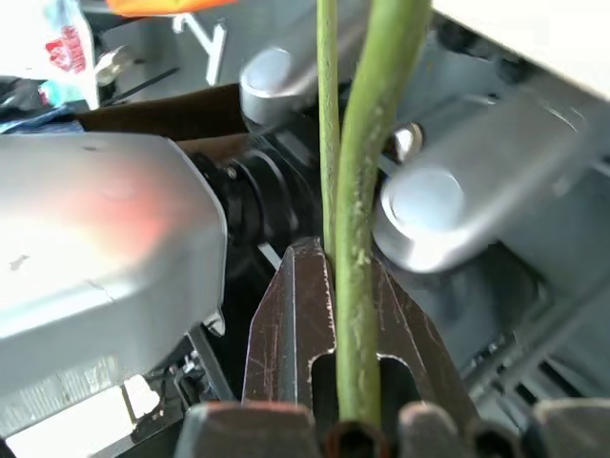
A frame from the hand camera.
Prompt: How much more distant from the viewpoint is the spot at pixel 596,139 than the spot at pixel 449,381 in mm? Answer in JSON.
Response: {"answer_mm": 242}

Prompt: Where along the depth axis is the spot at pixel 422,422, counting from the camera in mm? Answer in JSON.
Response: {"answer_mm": 50}

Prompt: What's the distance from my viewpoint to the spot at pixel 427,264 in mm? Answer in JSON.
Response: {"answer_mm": 294}

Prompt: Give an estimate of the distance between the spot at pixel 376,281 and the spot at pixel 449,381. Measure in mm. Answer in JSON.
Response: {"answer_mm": 20}

